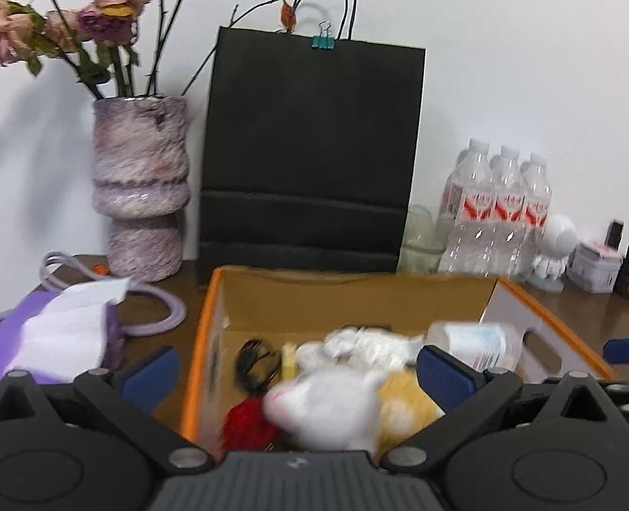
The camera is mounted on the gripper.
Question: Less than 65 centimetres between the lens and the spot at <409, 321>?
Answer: Yep

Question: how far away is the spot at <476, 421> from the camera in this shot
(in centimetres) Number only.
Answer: 7.0

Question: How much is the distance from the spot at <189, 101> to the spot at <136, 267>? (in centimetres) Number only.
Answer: 24.3

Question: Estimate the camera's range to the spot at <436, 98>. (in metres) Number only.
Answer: 0.524

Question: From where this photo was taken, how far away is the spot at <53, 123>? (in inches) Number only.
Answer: 18.6

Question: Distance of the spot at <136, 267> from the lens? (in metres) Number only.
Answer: 0.454

